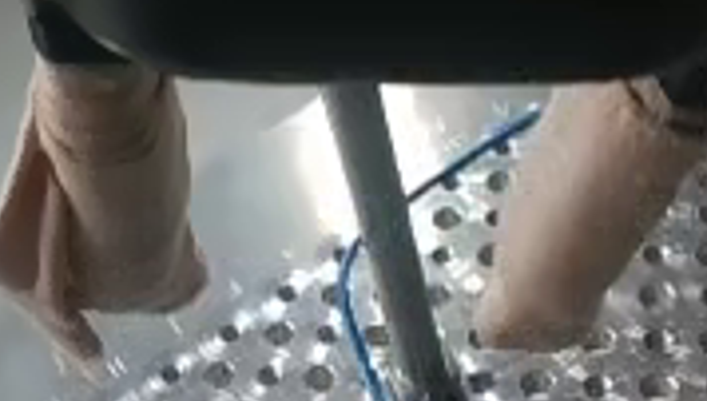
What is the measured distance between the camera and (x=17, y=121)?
1.563 metres

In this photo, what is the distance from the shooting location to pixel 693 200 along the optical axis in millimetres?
336

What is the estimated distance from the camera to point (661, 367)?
0.302 m

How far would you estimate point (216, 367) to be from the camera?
328 millimetres

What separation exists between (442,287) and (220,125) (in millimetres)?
1114

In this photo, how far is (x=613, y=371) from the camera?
0.994 ft

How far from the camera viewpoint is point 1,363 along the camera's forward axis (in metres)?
0.343

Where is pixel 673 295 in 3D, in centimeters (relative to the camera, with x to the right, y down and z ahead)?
(8.2, 2.4, 31.5)

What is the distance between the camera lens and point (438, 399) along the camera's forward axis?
0.999 ft

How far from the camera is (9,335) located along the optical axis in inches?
13.78

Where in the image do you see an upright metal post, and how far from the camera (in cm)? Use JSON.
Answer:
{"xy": [383, 216], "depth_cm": 26.1}

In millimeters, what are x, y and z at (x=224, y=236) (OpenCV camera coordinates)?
(-39, 11, 361)
